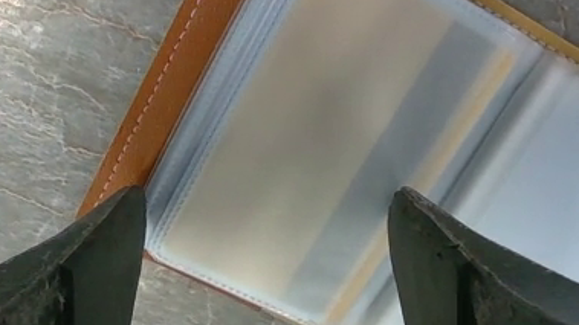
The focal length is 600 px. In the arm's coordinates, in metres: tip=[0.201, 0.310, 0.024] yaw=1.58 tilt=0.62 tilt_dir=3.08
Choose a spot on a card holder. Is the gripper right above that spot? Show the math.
Card holder: at (332, 72)
Going straight down, the gripper lands at: (263, 190)
Gap right in the image ≈ 0.017 m
Gap up in the image ≈ 0.032 m
Image right, in the arm's axes = (cos(yaw), sin(yaw)) = (cos(1.58), sin(1.58)) = (-0.009, 1.000)
Image up, in the arm's axes = (-sin(yaw), cos(yaw)) = (-1.000, -0.009)
Move = gap right · image right + gap up · image up = 0.017 · (-0.009, 1.000) + 0.032 · (-1.000, -0.009) = (-0.032, 0.017) m
Goal = tip + move = (0.201, 0.310) + (-0.032, 0.017) = (0.169, 0.327) m
Distance to move = √((-0.032)² + 0.017²) = 0.036 m
Lined up (within 0.02 m)? 0.036 ≥ 0.02, so no
